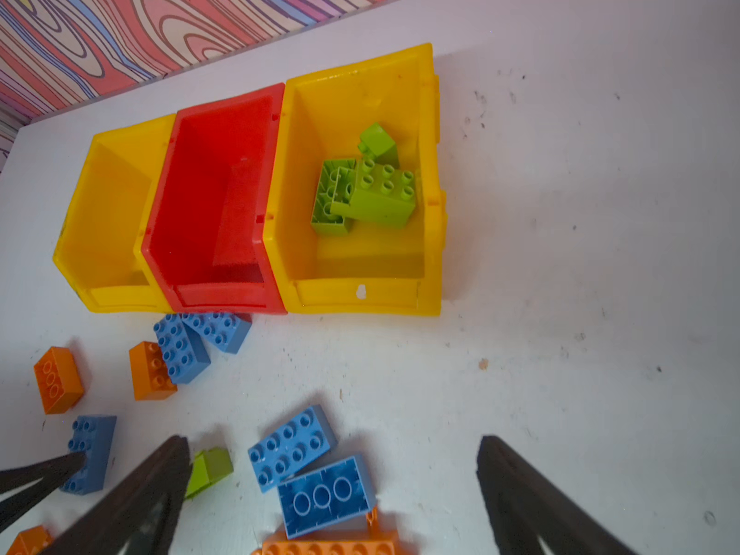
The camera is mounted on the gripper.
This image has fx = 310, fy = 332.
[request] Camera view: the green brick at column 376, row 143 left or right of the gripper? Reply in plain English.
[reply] To bring the tool in line with the green brick at column 376, row 143, nudge it right.
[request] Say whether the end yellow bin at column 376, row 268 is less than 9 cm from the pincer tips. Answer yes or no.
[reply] No
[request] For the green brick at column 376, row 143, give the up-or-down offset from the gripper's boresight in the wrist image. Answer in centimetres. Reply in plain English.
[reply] On the wrist cam picture, the green brick at column 376, row 143 is away from where the fingers aim, vertically, by 6.4 cm up.
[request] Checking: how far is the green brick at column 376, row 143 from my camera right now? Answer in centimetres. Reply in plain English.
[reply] Measured from the camera, the green brick at column 376, row 143 is 27.0 cm away.
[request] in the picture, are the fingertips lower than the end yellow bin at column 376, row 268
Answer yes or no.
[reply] Yes.
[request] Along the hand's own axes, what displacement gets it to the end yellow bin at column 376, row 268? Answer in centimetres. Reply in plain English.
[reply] The TCP reaches the end yellow bin at column 376, row 268 after a tool-frame translation of 3.5 cm right, 3.0 cm down and 18.8 cm forward.
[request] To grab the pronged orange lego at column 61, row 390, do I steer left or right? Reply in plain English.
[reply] Aligning the TCP with the pronged orange lego at column 61, row 390 requires a shift to the left.
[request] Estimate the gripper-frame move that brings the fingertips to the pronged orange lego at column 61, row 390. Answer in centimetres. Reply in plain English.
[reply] The TCP reaches the pronged orange lego at column 61, row 390 after a tool-frame translation of 29.1 cm left, 16.0 cm down and 18.0 cm forward.
